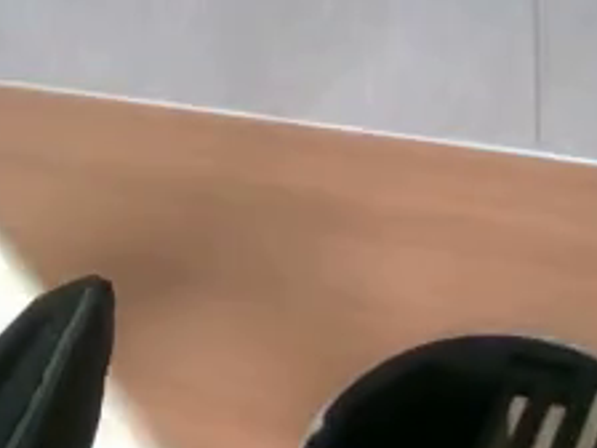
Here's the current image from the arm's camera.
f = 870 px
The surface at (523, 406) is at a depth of 32cm.
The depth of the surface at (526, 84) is 73cm.
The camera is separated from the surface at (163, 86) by 97cm.
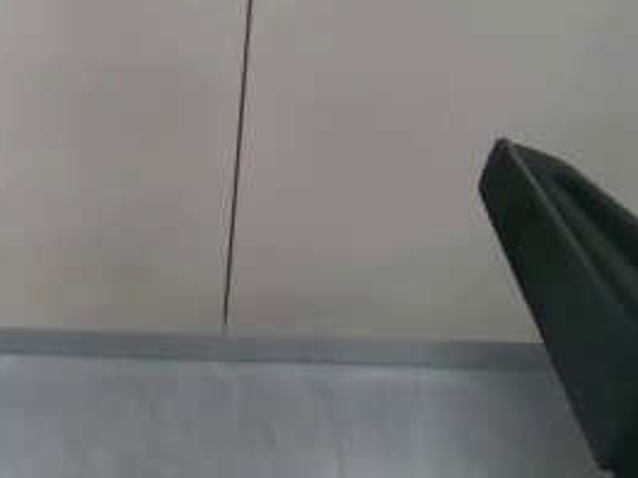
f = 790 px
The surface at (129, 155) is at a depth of 63cm.
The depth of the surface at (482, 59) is 61cm.
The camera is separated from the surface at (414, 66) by 60cm.
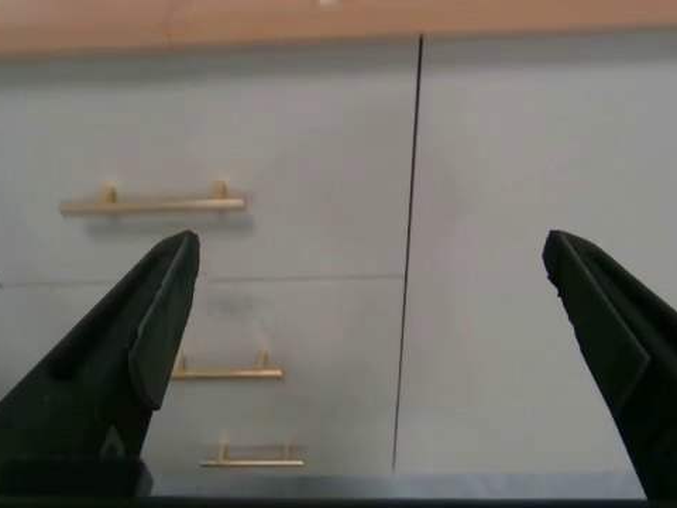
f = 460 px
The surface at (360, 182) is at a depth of 34cm.
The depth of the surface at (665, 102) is 29cm.
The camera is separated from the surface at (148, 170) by 34cm.
